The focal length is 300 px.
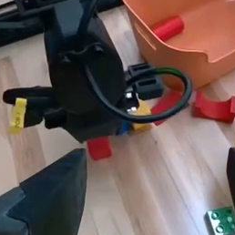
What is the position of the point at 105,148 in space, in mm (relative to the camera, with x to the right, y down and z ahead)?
(-17, 46, 432)

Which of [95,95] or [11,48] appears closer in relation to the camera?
[95,95]

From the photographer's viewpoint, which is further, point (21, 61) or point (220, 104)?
point (21, 61)

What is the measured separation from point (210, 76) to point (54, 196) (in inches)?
15.88

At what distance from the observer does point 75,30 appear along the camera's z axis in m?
0.228

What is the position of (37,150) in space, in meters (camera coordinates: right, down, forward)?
(-0.124, 0.052, 0.468)

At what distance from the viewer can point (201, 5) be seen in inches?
21.39

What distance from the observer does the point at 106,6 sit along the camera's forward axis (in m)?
0.614

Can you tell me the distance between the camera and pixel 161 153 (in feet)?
1.434

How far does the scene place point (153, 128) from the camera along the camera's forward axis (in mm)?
458

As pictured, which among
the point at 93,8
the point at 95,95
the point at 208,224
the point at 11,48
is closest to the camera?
the point at 93,8

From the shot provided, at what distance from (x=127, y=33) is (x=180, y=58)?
0.701 ft

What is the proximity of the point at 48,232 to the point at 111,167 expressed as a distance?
36.8cm

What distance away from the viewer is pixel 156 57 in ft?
1.452

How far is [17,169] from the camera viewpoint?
45.5 cm

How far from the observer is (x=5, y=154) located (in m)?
0.473

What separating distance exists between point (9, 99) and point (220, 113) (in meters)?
0.302
